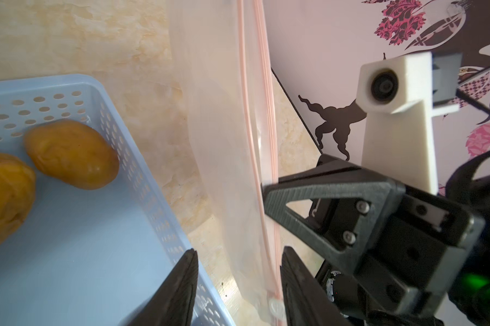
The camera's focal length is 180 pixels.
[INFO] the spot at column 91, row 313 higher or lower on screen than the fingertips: lower
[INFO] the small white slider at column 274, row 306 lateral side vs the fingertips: right
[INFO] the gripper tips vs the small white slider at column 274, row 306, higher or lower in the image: higher
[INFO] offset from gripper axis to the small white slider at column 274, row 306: right by 26 mm, then down by 60 mm
